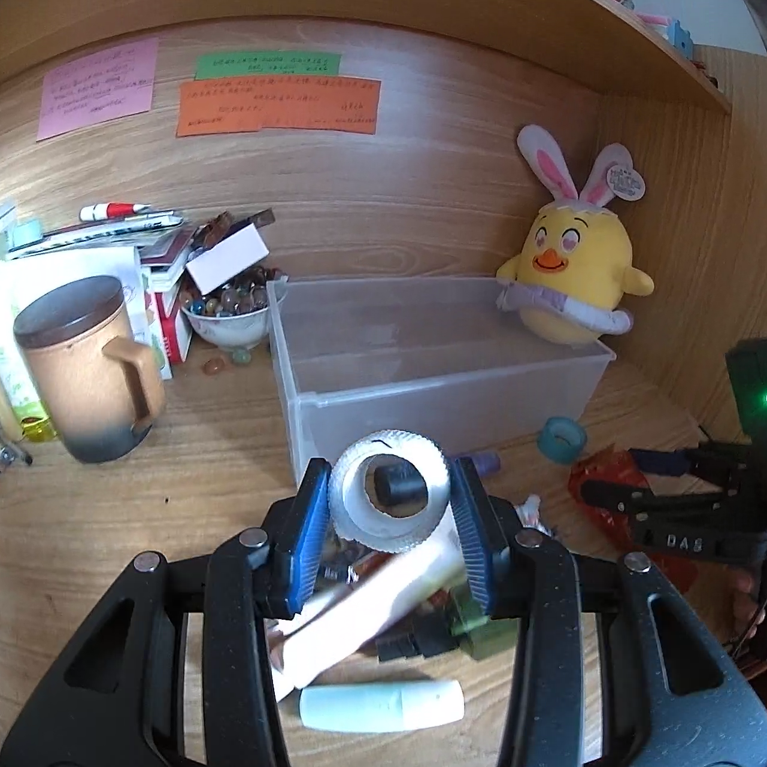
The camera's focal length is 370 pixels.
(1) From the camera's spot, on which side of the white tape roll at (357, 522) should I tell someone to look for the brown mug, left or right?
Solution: left
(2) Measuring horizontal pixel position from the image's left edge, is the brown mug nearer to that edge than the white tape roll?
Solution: yes
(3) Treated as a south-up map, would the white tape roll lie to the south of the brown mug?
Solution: no
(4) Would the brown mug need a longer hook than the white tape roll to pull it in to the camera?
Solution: yes
